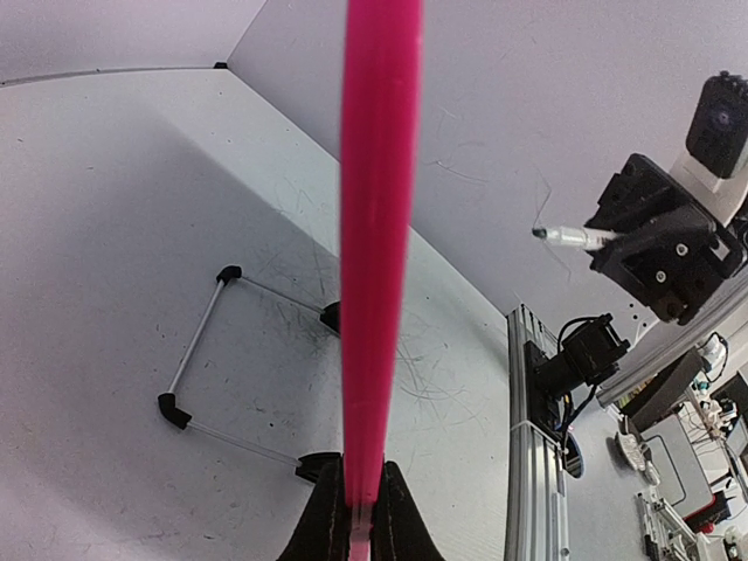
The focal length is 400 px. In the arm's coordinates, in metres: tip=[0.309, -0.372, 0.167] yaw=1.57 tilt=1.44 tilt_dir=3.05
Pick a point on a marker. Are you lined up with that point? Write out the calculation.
Marker: pixel (582, 239)
Spot straight below the gripper: (193, 557)
Offset right in the image ≈ 0.060 m
Offset up in the image ≈ 0.085 m
Image right, in the arm's axes = (cos(yaw), sin(yaw)) = (cos(1.57), sin(1.57)) = (0.001, 1.000)
Image up, in the arm's axes = (-sin(yaw), cos(yaw)) = (-1.000, 0.001)
Move = offset right × image right + offset up × image up = 0.060 × (0.001, 1.000) + 0.085 × (-1.000, 0.001) = (-0.085, 0.060) m
New position = tip + move = (0.309, -0.372) + (-0.085, 0.060) = (0.224, -0.312) m
Length of the move = √((-0.085)² + 0.060²) = 0.104 m
Lined up (within 0.02 m)? 0.104 ≥ 0.02, so no
